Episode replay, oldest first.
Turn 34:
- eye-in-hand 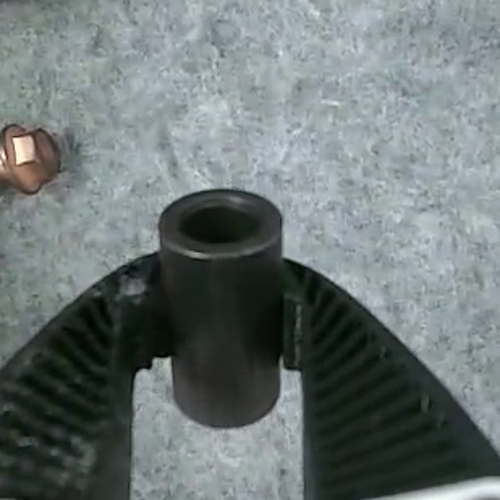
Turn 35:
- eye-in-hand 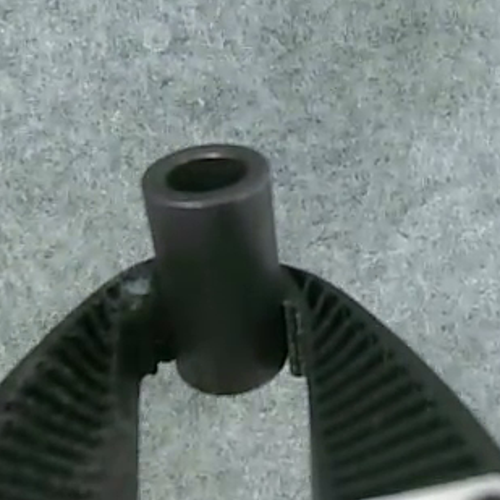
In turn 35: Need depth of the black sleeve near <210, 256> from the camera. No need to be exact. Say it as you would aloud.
Four inches.
